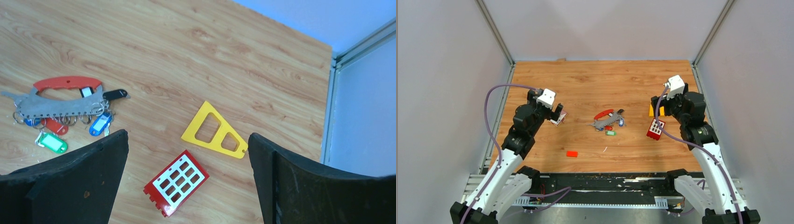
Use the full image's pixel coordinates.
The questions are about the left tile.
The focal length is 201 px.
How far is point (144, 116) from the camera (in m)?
0.398
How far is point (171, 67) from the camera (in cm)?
44.7
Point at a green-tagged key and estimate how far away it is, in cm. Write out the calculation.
Pixel: (53, 143)
Endpoints: (38, 136), (67, 149)
Size in the image = sqrt((67 - 38)^2 + (149 - 136)^2) = 32 px
Physical size ≈ 5.4 cm
Depth = focal length * physical size / size in the image = 201 * 5.4 / 32 = 33.9 cm
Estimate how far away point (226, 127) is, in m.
0.409
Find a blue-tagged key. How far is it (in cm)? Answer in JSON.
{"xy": [100, 123], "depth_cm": 37.1}
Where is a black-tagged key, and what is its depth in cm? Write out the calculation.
Pixel: (115, 94)
Endpoints: (103, 97), (127, 92)
Size in the image = sqrt((127 - 103)^2 + (97 - 92)^2) = 25 px
Physical size ≈ 4.5 cm
Depth = focal length * physical size / size in the image = 201 * 4.5 / 25 = 36.2 cm
